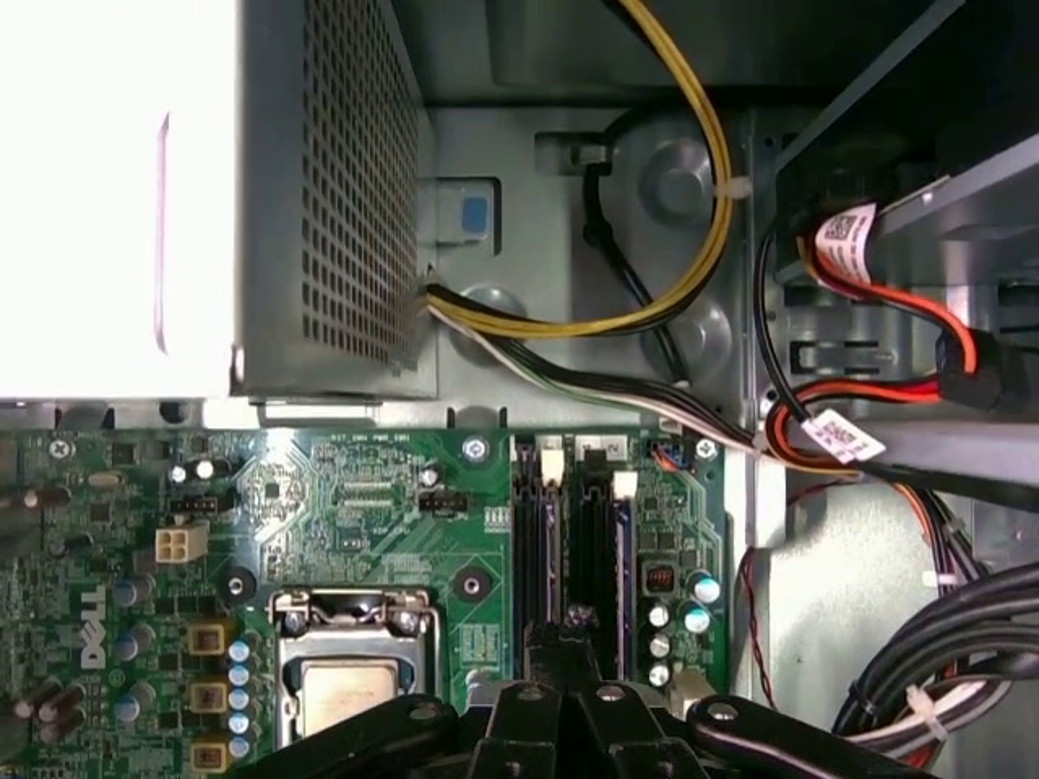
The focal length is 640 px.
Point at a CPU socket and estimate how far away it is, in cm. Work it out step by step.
Location: (354, 648)
Edge pixels: (278, 668), (440, 657)
Apparent size = √((440 − 278)² + (668 − 657)²) = 162 px
Physical size ≈ 5.0 cm
Distance = focal length × physical size ÷ apparent size = 640 × 5.0 ÷ 162 = 19.8 cm
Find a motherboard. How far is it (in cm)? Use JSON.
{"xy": [218, 593], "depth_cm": 20.5}
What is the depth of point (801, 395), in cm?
17.2
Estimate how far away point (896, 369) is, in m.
0.210
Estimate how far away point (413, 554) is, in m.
0.205
